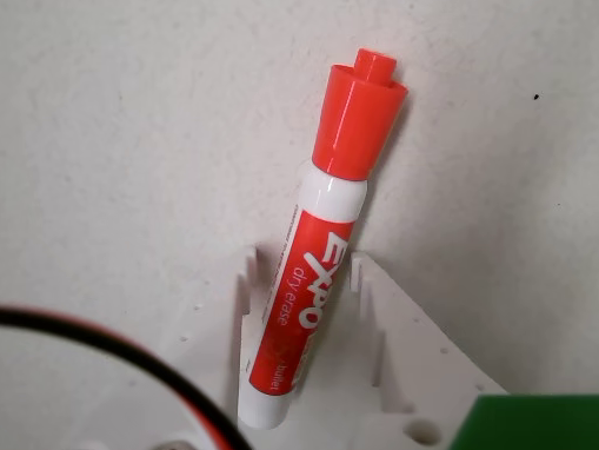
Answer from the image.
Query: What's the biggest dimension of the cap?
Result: 33 mm
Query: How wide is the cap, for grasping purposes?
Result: 19 mm
